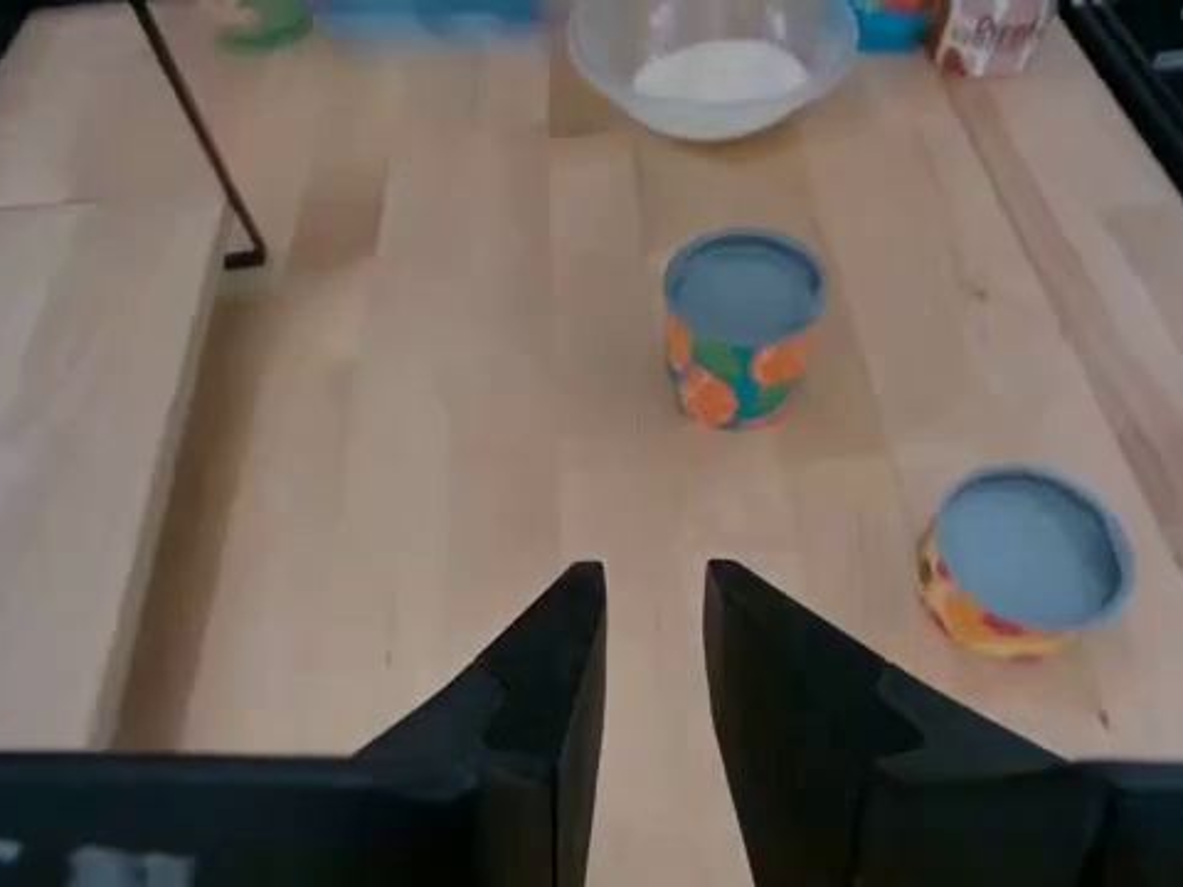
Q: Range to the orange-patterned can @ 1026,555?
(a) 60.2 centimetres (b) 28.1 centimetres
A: b
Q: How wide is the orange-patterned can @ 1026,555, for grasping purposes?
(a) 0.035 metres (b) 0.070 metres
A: b
